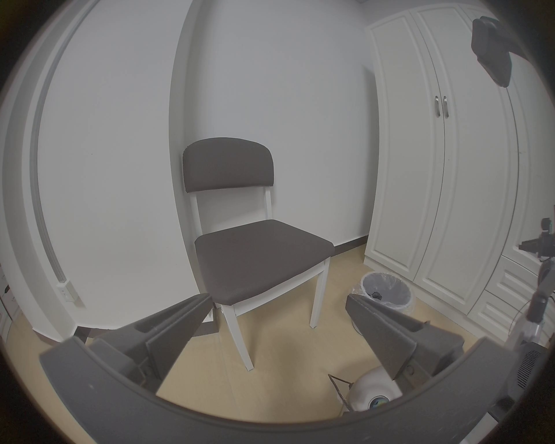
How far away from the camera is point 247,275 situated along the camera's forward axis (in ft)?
1.05

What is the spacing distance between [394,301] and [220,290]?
2.343ft

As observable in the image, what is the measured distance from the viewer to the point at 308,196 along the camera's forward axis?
0.90m

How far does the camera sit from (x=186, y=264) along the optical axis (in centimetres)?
43.2

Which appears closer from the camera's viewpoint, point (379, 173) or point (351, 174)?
point (379, 173)

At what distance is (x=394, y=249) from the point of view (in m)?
0.78

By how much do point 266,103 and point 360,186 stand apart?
902 millimetres

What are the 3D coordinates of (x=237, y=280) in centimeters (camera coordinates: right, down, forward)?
(-8.7, 12.3, 30.1)

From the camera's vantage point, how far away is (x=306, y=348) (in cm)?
49.9

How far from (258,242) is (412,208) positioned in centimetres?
83.1

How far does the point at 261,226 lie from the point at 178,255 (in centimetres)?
33.0

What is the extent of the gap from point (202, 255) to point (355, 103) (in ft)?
4.38

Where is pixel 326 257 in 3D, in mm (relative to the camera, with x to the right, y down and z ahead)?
(143, 101, 424)

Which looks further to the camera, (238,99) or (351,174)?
(351,174)

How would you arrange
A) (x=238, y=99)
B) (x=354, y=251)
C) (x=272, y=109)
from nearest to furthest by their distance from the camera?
(x=238, y=99), (x=272, y=109), (x=354, y=251)

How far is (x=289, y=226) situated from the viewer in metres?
0.62

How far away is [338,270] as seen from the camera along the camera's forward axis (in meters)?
1.01

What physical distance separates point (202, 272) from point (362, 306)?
35.6cm

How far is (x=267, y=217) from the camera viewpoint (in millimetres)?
730

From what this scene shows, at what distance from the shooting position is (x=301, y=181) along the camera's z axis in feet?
2.79

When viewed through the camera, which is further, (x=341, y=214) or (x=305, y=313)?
(x=341, y=214)

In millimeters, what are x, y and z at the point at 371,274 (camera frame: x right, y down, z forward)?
(423, 231, 589)

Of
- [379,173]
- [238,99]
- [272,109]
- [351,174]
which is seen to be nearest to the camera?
[238,99]
